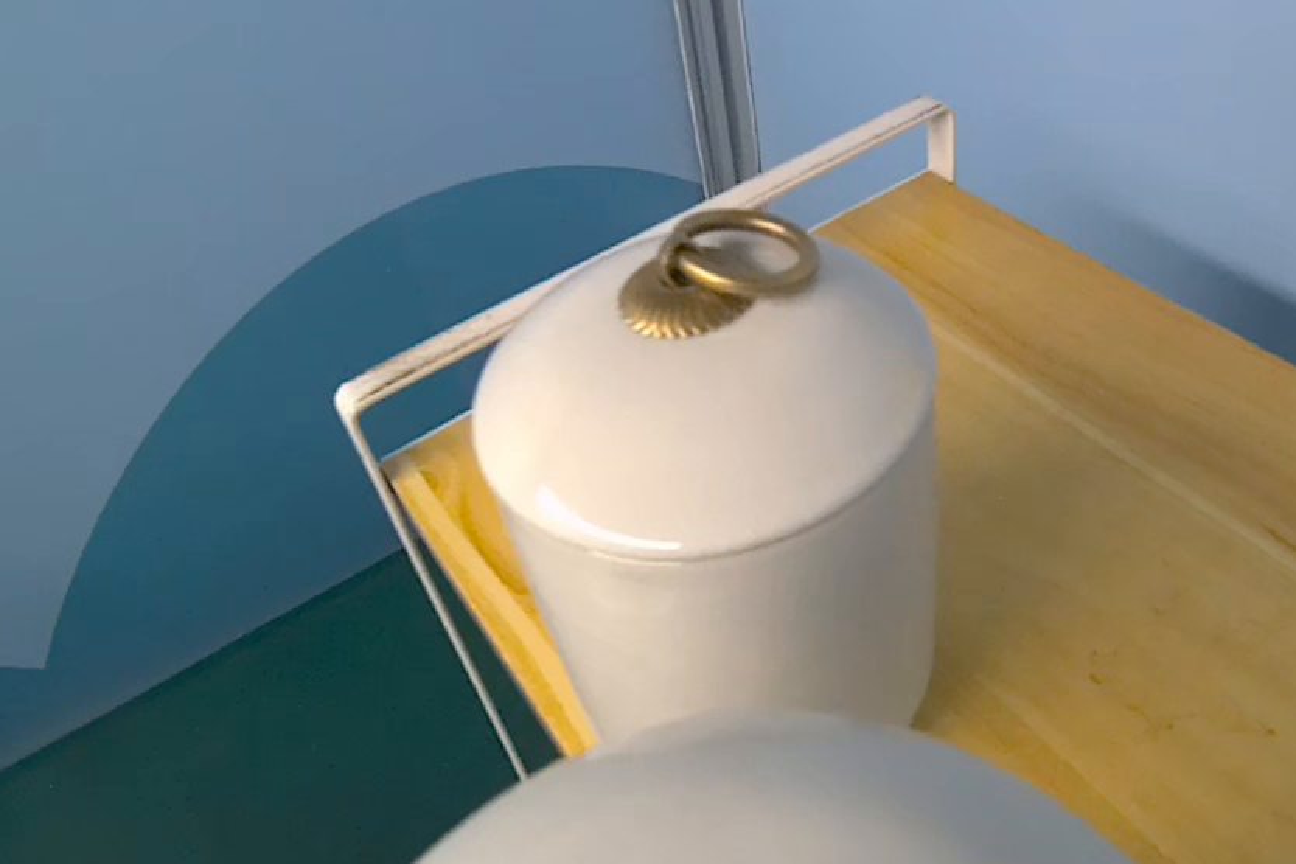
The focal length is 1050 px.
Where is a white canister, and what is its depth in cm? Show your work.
Pixel: (707, 456)
Edges: (489, 486), (936, 459)
Size in the image = √((936 − 489)² + (486 − 459)²) = 448 px
Physical size ≈ 6.6 cm
Distance = focal length × physical size ÷ size in the image = 1050 × 6.6 ÷ 448 = 15.5 cm
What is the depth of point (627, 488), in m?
0.145
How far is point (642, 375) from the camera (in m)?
0.150
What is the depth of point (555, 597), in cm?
16.0
